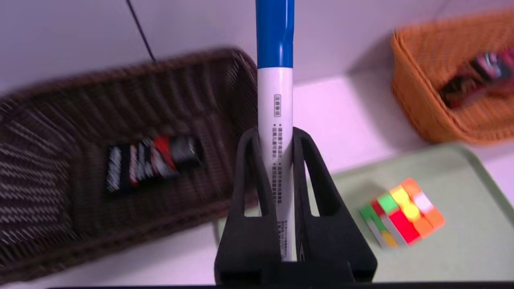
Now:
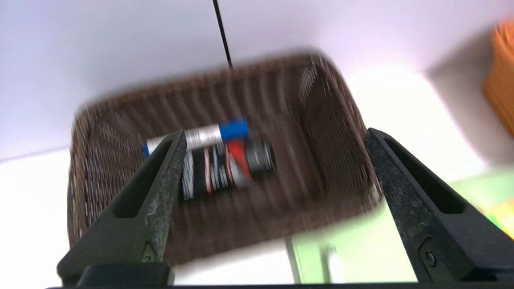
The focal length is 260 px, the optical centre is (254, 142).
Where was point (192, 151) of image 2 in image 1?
[117, 147]
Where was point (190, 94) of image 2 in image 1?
[112, 86]
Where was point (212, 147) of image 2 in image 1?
[138, 143]
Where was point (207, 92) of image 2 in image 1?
[130, 84]
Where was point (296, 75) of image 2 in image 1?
[221, 70]
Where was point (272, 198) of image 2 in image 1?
[200, 189]
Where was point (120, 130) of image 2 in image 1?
[33, 125]
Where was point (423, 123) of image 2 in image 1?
[342, 116]
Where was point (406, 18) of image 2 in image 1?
[317, 19]
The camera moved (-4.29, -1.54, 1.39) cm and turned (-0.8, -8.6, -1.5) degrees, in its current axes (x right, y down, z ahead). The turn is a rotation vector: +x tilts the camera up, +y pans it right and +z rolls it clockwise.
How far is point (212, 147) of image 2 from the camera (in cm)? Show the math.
Same point in image 1: (138, 143)
Lens distortion: small
Corrected for the turn = (138, 143) rotated by (0.8, 8.6, 1.5) degrees = (182, 137)
Parallax in x = 182 - 212 = -30 px
Pixels from centre = 182 - 254 = -72 px
Depth = (focal length · move right - pixels from centre · move ahead) / parallax = (260 · (-4.29) - (-72) · 1.39) / (-30) = (-1115.4 - (-100.08)) / (-30) = -1015.32 / (-30) = 33.8 cm
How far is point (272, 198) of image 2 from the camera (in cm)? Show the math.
Same point in image 1: (200, 189)
Lens distortion: small
Corrected for the turn = (200, 189) rotated by (0.8, 8.6, 1.5) degrees = (239, 183)
Parallax in x = 239 - 272 = -33 px
Pixels from centre = 239 - 254 = -15 px
Depth = (focal length · move right - pixels from centre · move ahead) / parallax = (260 · (-4.29) - (-15) · 1.39) / (-33) = (-1115.4 - (-20.85)) / (-33) = -1094.55 / (-33) = 33.2 cm
